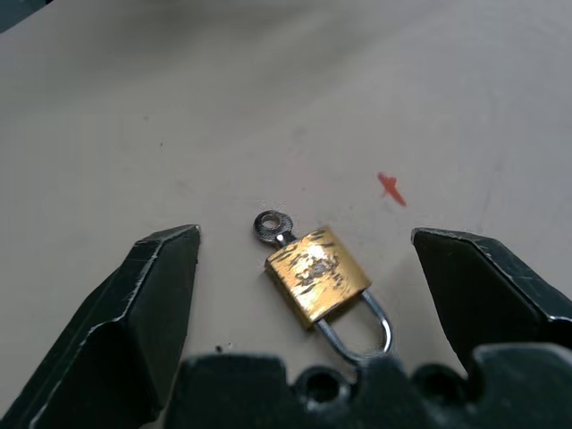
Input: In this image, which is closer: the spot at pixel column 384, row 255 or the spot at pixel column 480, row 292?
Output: The spot at pixel column 480, row 292.
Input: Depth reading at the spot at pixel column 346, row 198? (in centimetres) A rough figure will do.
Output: 13 cm.
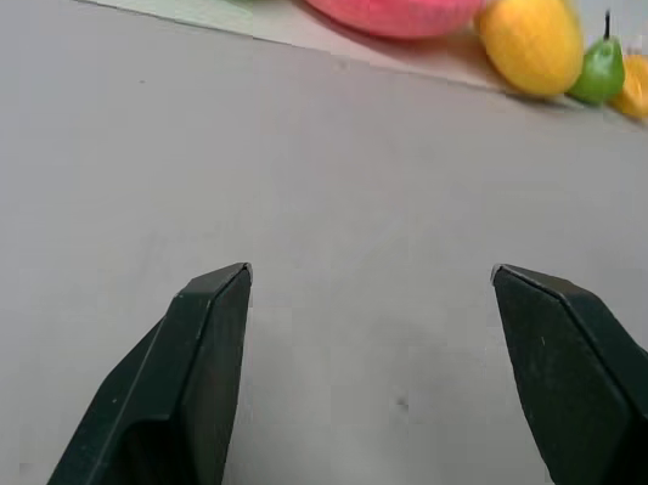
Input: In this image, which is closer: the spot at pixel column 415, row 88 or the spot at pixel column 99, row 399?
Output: The spot at pixel column 99, row 399.
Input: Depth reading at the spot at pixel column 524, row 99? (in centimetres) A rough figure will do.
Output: 29 cm.
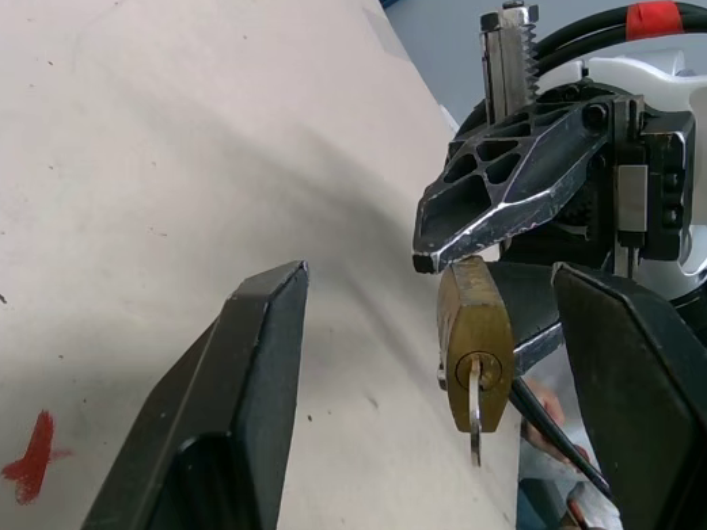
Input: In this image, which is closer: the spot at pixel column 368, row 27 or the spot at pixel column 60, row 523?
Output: The spot at pixel column 60, row 523.
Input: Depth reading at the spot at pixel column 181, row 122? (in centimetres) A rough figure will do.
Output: 20 cm.
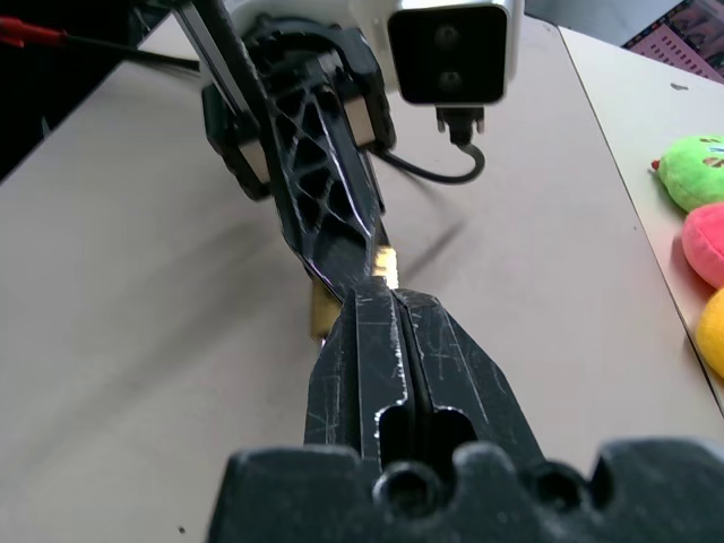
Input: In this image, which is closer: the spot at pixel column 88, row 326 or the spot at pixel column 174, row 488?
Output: The spot at pixel column 174, row 488.
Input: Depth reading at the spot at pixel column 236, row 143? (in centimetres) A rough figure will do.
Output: 14 cm.
